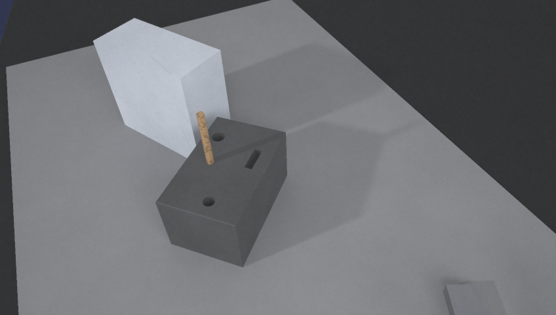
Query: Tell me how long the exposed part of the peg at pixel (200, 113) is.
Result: approx. 3.8 cm
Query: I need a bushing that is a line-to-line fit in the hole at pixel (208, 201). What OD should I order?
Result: approx. 0.7 cm
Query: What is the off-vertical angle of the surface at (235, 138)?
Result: approx. 90°
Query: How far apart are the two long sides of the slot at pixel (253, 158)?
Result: approx. 0.5 cm
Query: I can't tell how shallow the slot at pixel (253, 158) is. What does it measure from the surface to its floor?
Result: approx. 0.7 cm
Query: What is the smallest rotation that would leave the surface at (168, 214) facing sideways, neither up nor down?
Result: approx. 0°
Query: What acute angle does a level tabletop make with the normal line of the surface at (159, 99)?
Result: approx. 0°
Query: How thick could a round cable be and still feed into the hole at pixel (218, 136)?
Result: approx. 0.9 cm
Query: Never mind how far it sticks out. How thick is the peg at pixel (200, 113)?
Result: approx. 0.5 cm
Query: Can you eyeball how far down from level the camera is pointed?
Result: approx. 46°
